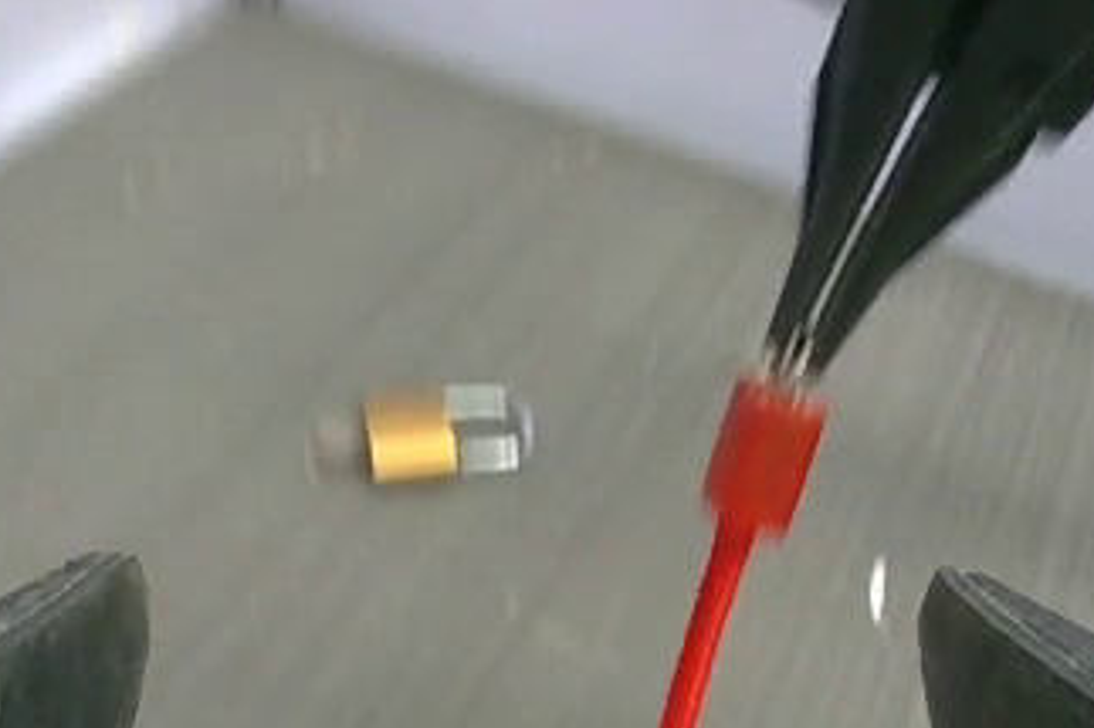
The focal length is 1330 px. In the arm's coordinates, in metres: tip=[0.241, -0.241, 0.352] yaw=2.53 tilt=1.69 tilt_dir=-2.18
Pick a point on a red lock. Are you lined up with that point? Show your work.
Red lock: at (753, 455)
Going straight down, the gripper lands: below the image
Error right in the image ≈ 0.053 m
Error up in the image ≈ 0.108 m
Image right, in the arm's axes = (cos(yaw), sin(yaw)) = (cos(2.53), sin(2.53)) = (-0.819, 0.574)
Image up, in the arm's axes = (-sin(yaw), cos(yaw)) = (-0.574, -0.819)
Move = error right * image right + error up * image up = 0.053 * (-0.819, 0.574) + 0.108 * (-0.574, -0.819) = (-0.105, -0.058) m
Goal = tip + move = (0.241, -0.241) + (-0.105, -0.058) = (0.136, -0.299) m
Distance to move = sqrt((-0.105)^2 + (-0.058)^2) = 0.120 m
Lined up (within 0.02 m)? 0.120 >= 0.02, so no
